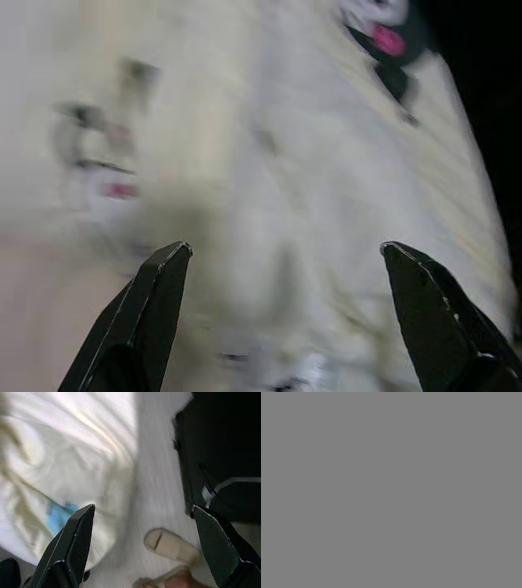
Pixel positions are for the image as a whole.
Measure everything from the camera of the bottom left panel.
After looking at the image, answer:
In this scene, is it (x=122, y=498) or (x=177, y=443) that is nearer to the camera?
(x=122, y=498)

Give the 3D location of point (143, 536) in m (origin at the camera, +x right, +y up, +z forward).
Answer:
(0.056, -0.209, 0.704)

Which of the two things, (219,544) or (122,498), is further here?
(122,498)

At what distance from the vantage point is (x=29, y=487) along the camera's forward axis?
0.560 ft

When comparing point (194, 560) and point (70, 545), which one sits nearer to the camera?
point (70, 545)

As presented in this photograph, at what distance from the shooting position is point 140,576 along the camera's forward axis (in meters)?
0.669

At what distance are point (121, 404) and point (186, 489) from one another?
23.11 inches

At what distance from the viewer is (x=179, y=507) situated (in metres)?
0.761

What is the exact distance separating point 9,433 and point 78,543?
0.531ft

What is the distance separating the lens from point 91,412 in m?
0.225

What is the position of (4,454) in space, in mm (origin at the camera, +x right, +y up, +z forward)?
(-125, 33, 162)

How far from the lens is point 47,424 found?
0.648ft

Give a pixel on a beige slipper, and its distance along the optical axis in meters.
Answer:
[171, 545], 0.681 meters

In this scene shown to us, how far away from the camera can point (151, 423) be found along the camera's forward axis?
32.30 inches

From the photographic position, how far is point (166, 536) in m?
0.687

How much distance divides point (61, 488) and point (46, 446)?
0.051m

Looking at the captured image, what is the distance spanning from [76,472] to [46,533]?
0.081 metres

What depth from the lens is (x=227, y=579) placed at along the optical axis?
7.2cm
